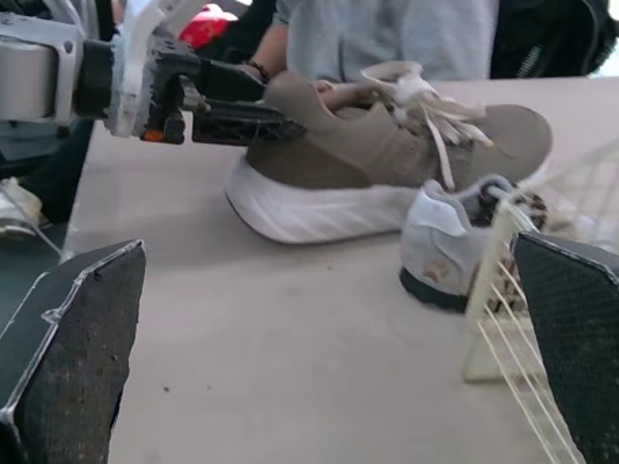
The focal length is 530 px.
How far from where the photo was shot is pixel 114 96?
333 mm

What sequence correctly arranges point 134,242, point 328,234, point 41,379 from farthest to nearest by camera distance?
point 328,234, point 134,242, point 41,379

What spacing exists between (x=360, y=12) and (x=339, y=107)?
0.508 metres

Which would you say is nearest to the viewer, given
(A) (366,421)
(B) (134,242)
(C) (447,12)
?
(B) (134,242)

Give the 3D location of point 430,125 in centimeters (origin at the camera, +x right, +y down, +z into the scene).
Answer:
(8.4, -7.5, 37.4)

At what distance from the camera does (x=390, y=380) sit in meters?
0.291

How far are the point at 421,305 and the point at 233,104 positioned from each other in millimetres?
175

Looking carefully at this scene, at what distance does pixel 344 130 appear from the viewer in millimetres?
359

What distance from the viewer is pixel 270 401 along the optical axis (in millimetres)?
274

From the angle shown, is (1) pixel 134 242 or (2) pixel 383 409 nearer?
(1) pixel 134 242

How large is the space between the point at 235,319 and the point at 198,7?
0.198 metres

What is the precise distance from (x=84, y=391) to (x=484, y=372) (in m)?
0.262

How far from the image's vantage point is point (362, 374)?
0.963 feet

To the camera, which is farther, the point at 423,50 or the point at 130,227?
the point at 423,50

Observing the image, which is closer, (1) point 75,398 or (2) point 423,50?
(1) point 75,398

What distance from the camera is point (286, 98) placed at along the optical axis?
354 mm

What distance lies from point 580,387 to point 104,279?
74 millimetres

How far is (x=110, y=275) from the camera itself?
0.084 m

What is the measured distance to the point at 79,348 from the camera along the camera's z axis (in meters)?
0.072

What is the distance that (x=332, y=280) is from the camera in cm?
35.5

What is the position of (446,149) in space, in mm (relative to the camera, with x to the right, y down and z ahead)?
(96, -59, 378)

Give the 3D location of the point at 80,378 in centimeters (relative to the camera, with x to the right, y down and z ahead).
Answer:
(-3.1, 2.0, 7.2)

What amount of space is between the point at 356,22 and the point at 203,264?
610 millimetres
